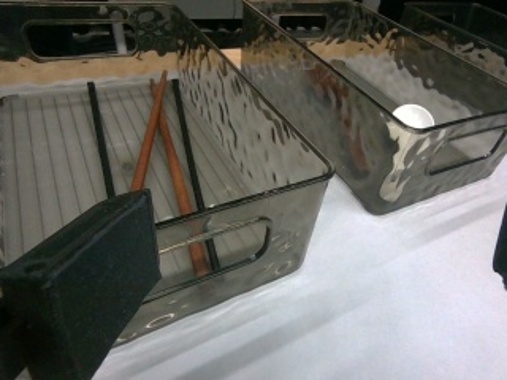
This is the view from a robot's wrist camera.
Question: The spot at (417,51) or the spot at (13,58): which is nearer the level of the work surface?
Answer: the spot at (13,58)

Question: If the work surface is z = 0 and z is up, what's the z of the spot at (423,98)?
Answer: around 0.024 m

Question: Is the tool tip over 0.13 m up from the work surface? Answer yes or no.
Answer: no

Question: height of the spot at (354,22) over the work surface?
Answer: around 0.056 m

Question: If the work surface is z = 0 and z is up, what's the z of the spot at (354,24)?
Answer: around 0.054 m

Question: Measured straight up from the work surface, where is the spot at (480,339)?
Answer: around 0.000 m

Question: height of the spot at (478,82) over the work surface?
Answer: around 0.066 m

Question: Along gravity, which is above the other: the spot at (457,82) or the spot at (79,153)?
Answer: the spot at (457,82)

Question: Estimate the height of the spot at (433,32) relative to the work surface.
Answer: around 0.060 m

